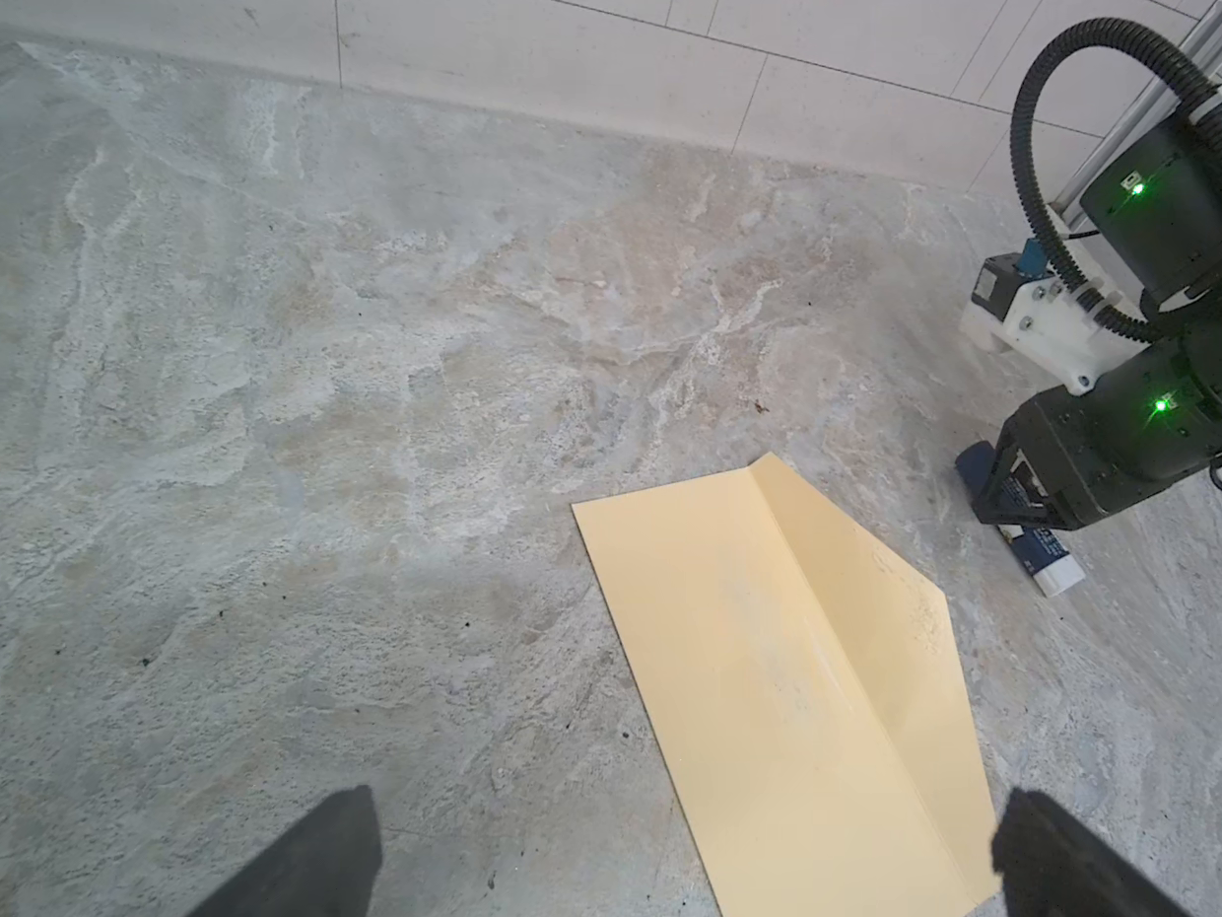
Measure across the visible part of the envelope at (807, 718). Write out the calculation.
Real size ≈ 14.7 cm
Opposite edges: (668, 769), (959, 663)
Size in the image = √((959 - 668)² + (769 - 663)²) = 310 px
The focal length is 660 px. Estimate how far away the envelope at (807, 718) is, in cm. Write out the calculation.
Depth = focal length · real size / size in the image = 660 · 14.7 / 310 = 31.3 cm
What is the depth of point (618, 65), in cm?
54.3
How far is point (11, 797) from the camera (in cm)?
20.6
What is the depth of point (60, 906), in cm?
19.6
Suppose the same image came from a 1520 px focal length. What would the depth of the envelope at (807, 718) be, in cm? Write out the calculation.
Depth = focal length · real size / size in the image = 1520 · 14.7 / 310 = 72.1 cm
